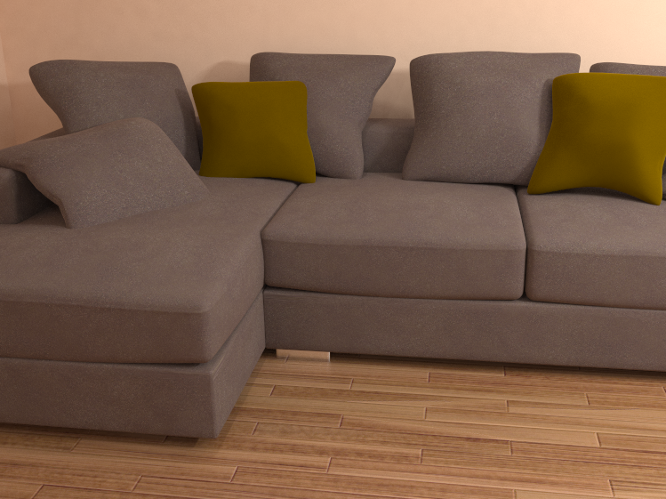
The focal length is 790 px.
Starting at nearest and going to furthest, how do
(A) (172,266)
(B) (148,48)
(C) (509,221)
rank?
(A) (172,266), (C) (509,221), (B) (148,48)

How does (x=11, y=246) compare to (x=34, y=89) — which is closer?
(x=11, y=246)

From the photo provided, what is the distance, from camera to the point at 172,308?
7.99 ft

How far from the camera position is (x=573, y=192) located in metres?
3.36

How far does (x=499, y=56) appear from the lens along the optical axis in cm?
359

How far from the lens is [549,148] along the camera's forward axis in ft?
11.0

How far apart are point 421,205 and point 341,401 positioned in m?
0.85

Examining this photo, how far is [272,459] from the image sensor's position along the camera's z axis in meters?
2.56

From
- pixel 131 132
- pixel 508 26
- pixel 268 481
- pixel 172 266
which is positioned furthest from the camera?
pixel 508 26

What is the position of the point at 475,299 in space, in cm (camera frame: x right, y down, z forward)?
(53, 19, 296)

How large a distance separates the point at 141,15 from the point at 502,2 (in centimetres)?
192

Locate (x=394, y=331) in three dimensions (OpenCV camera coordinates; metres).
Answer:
(0.24, 0.31, 3.05)

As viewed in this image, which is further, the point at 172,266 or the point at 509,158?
the point at 509,158

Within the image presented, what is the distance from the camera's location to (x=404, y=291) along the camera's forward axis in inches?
117

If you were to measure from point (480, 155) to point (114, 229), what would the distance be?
63.0 inches

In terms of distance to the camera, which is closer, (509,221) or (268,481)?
(268,481)

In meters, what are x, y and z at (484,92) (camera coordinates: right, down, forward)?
(0.67, -0.69, 3.47)

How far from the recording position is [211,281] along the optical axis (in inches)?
101

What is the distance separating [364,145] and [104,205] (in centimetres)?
136

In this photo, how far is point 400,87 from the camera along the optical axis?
416cm

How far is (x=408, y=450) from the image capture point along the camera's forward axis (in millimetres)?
2588

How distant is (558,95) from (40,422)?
2426 mm

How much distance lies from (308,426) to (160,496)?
567mm
